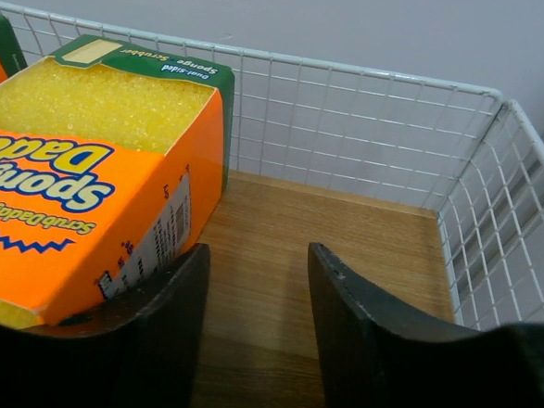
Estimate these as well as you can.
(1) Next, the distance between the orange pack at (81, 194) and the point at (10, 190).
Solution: Approx. 17 mm.
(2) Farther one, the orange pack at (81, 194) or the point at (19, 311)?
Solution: The orange pack at (81, 194).
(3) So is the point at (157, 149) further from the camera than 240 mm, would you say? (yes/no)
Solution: No.
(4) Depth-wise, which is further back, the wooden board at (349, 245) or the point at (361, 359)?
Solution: The wooden board at (349, 245).
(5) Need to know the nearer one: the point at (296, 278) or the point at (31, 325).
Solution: The point at (31, 325).
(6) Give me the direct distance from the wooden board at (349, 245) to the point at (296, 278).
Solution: Approx. 34 mm.
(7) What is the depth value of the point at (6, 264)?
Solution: Approx. 72 mm.
